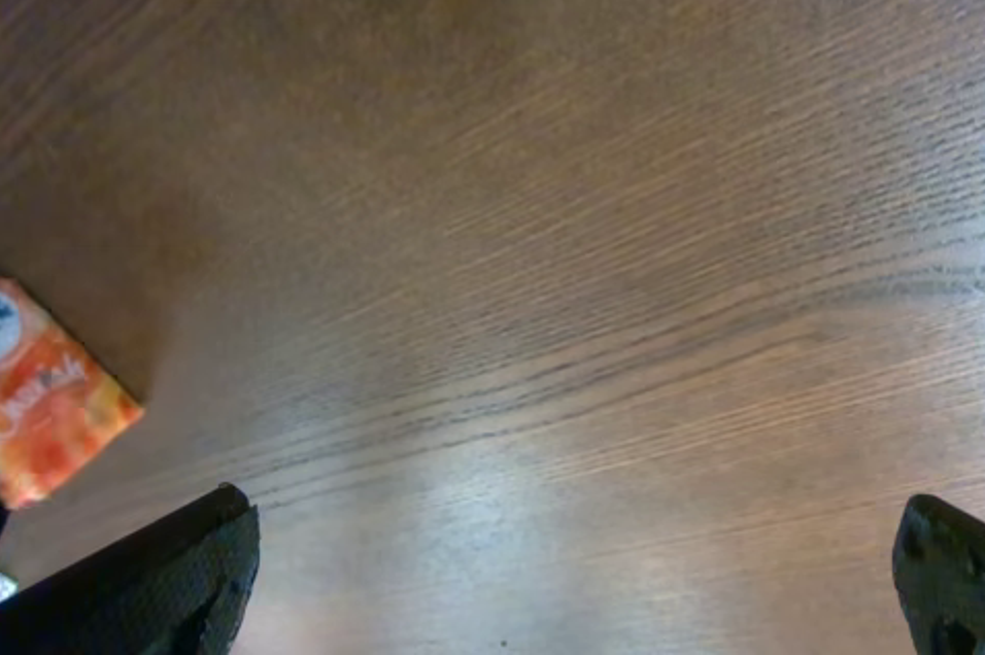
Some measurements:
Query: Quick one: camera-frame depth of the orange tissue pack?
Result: Approximately 25.4 cm
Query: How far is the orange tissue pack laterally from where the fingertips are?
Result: 21.0 cm left
